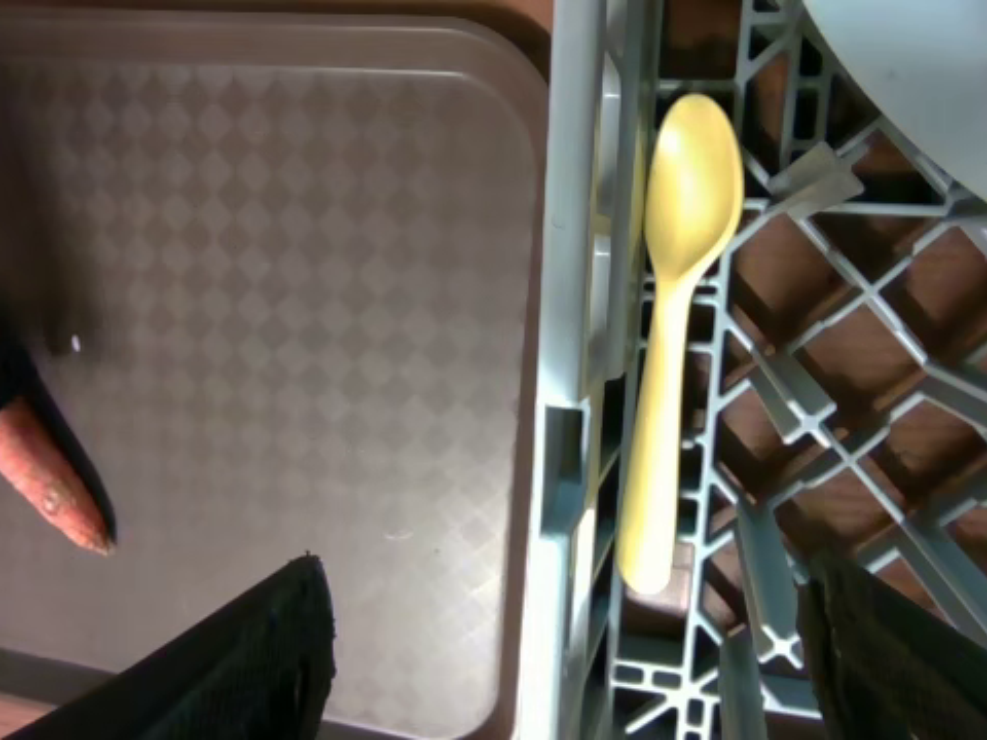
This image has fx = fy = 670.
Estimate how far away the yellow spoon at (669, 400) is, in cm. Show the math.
Real size ≈ 15.9 cm
Endpoints: (645, 593), (707, 97)
Size in the image = √((707 − 645)² + (593 − 97)²) = 500 px
Distance from the camera = focal length × real size / size in the image = 670 × 15.9 / 500 = 21.3 cm
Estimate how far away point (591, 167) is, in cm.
13.9
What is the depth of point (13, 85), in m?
0.272
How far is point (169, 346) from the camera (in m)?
0.277
